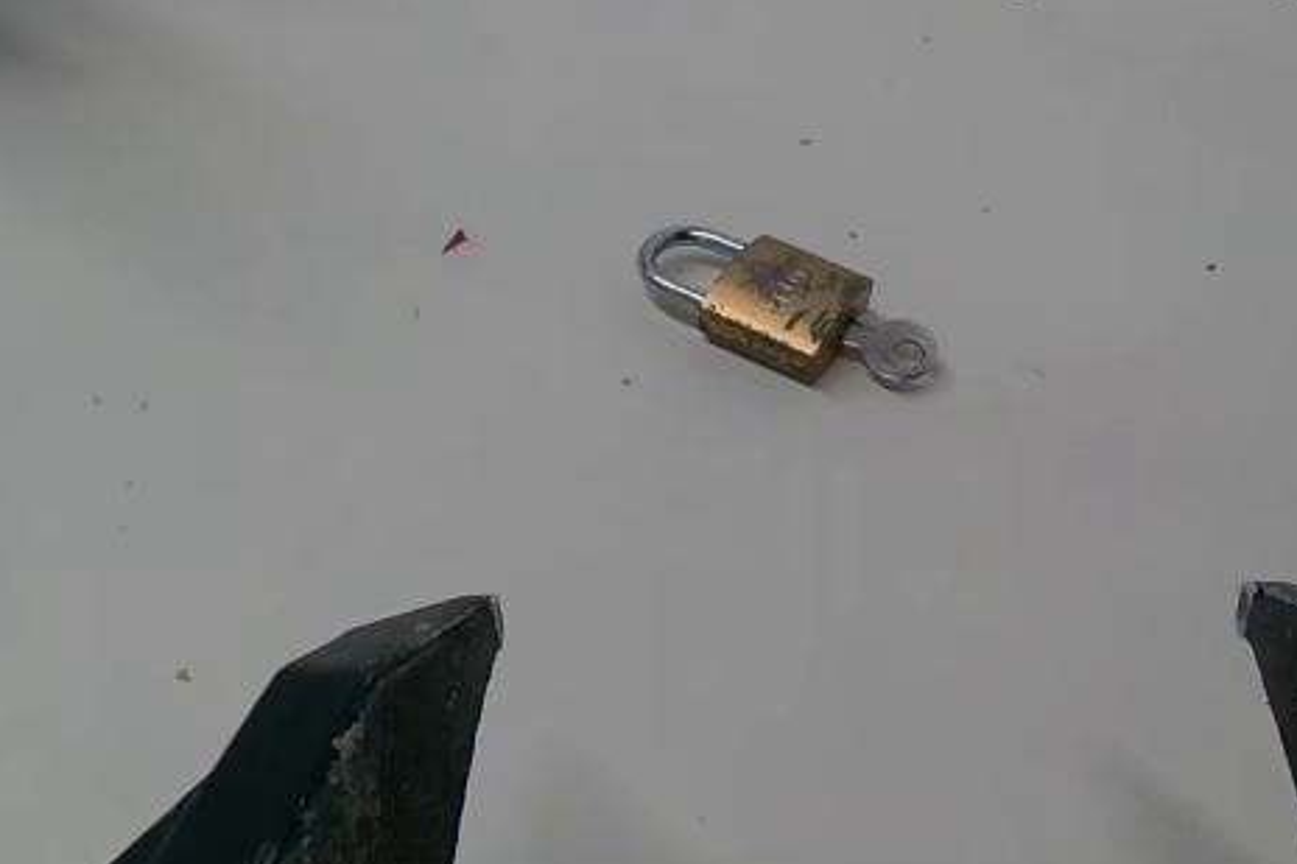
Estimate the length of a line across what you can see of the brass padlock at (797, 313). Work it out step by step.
True size ≈ 5.7 cm
Opposite edges: (645, 248), (932, 372)
Size in pixels = √((932 − 645)² + (372 − 248)²) = 313 px
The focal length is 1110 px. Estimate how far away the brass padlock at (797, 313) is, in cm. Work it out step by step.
Distance = focal length × true size ÷ size in pixels = 1110 × 5.7 ÷ 313 = 20.2 cm
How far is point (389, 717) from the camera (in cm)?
7.6
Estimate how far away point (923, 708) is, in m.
0.149
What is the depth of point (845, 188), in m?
0.220
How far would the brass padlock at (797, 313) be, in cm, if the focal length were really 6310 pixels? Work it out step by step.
Distance = focal length × true size ÷ size in pixels = 6310 × 5.7 ÷ 313 = 114.9 cm
